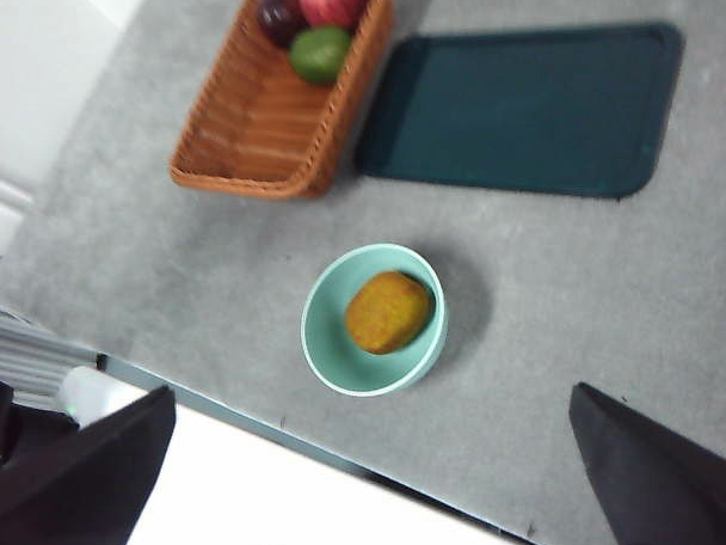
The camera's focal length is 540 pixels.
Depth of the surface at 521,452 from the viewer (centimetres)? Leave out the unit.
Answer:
37.9
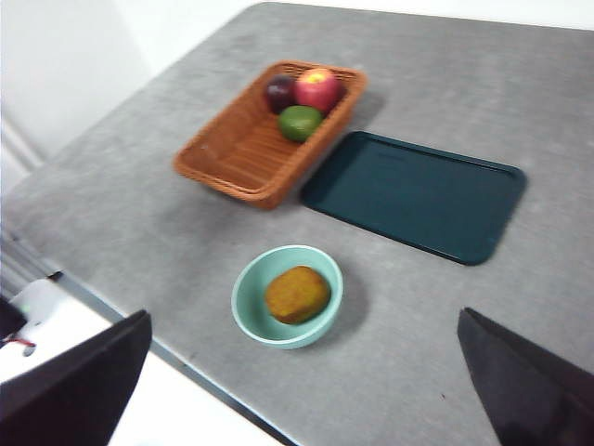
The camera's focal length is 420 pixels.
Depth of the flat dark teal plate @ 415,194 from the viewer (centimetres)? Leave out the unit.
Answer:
55.9
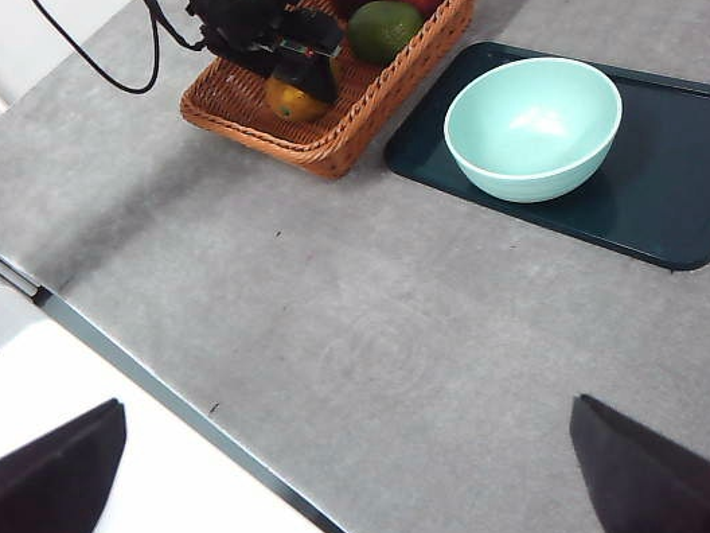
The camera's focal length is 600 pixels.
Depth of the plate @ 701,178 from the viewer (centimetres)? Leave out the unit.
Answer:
43.1
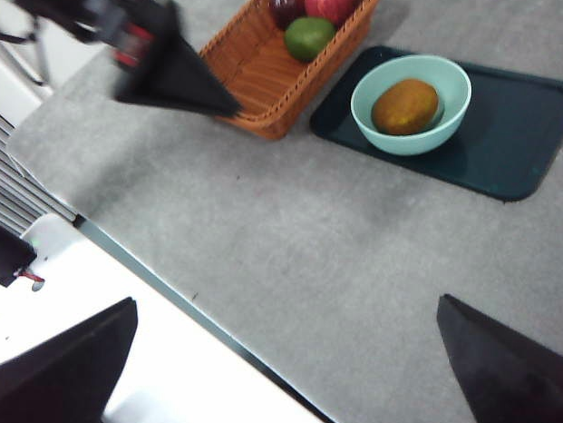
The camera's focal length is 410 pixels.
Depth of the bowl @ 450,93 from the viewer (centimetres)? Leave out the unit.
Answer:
44.4
